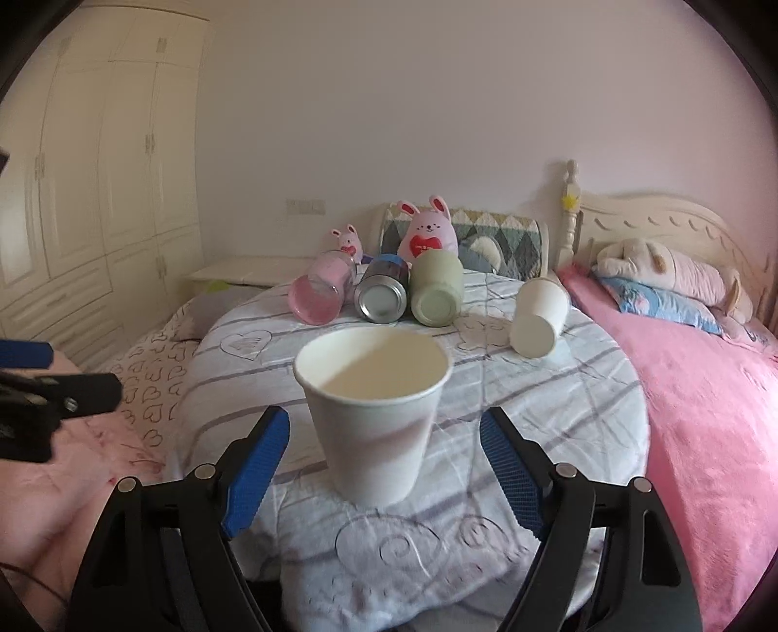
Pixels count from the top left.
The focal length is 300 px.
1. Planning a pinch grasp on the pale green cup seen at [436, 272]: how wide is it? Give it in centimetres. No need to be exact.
6 centimeters
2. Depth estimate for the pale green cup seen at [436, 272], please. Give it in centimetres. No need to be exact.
35 centimeters
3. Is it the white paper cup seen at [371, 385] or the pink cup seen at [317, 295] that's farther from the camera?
the pink cup
